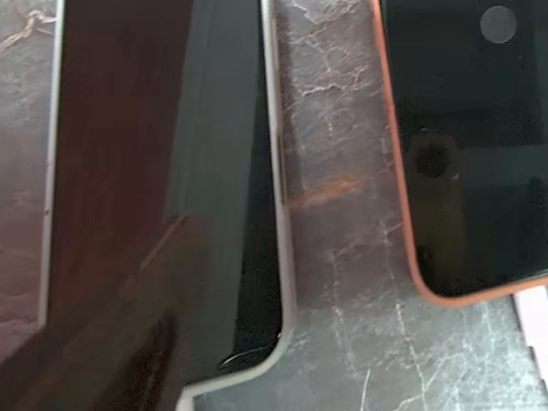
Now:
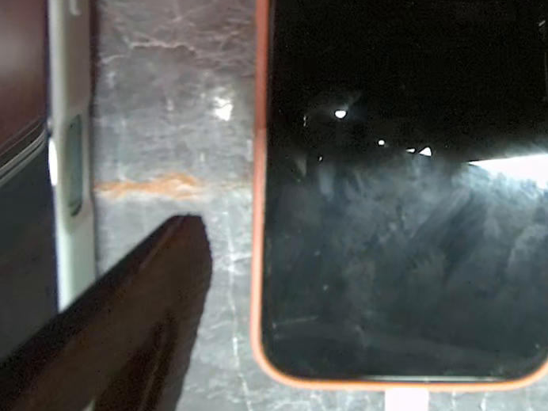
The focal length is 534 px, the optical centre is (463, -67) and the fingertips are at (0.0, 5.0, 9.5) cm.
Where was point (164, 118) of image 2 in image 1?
[327, 137]
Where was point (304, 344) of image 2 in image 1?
[451, 273]
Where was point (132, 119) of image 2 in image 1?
[308, 143]
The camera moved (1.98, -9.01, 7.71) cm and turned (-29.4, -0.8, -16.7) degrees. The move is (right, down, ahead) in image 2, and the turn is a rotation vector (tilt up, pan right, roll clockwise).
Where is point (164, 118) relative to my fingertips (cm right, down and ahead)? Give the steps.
Same point in image 1: (327, 137)
Lens distortion: small
Corrected for the turn = (327, 137) rotated by (29.4, 0.8, 16.7) degrees = (329, -188)
Parallax in y = -188 - 118 = -306 px
Pixels from centre = -188 - (-67) = -121 px
Depth = (focal length · move down - pixels from centre · move ahead) / parallax = (534 · (-9.01) - (-121) · 7.71) / (-306) = (-4811.34 - (-932.91)) / (-306) = -3878.43 / (-306) = 12.7 cm
Right of the camera ≈ -7.1 cm
Down from the camera ≈ 4.1 cm
Offset = (right, down, depth) - fingertips = (-7.1, 4.1, 12.7) - (0.0, 5.0, 9.5) = (-7.1, -0.9, 3.2) cm
Is that point where the fingertips would close? no
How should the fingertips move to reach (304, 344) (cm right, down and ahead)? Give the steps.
Same point in image 1: (451, 273)
Lens distortion: small
Corrected for the turn = (451, 273) rotated by (29.4, 0.8, 16.7) degrees = (414, -48)
Parallax in y = -48 - 344 = -392 px
Pixels from centre = -48 - (-67) = 19 px
Depth = (focal length · move down - pixels from centre · move ahead) / parallax = (534 · (-9.01) - 19 · 7.71) / (-392) = (-4811.34 - 146.49) / (-392) = -4957.83 / (-392) = 12.6 cm
Right of the camera ≈ -3.8 cm
Down from the camera ≈ 9.1 cm
Offset = (right, down, depth) - fingertips = (-3.8, 9.1, 12.6) - (0.0, 5.0, 9.5) = (-3.8, 4.1, 3.1) cm
Is that point where the fingertips would close? no
